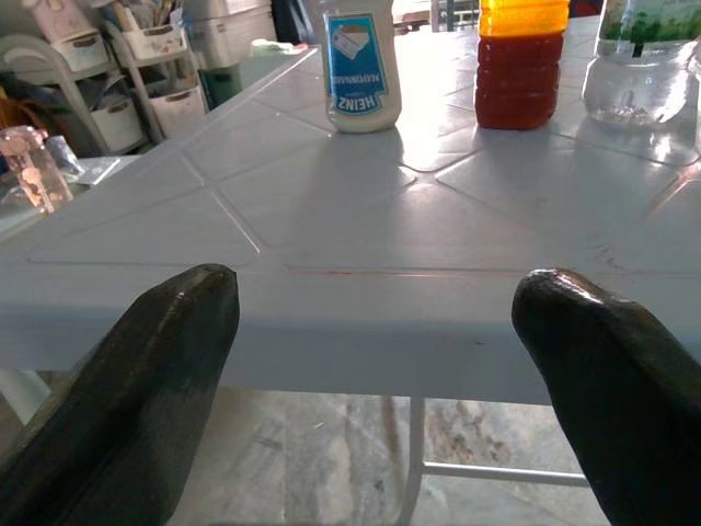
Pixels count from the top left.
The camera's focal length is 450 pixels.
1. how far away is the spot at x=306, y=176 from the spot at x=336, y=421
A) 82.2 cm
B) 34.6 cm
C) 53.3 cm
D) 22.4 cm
A)
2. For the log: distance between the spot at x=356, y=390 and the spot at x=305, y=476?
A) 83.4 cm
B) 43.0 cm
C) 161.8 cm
A)
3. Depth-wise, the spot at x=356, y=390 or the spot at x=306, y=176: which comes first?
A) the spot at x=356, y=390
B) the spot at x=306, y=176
A)
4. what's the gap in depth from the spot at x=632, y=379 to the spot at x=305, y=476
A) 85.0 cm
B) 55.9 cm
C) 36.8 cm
A)
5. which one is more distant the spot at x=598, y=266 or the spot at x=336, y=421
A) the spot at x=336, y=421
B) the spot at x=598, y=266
A)
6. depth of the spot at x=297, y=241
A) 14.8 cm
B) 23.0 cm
B)
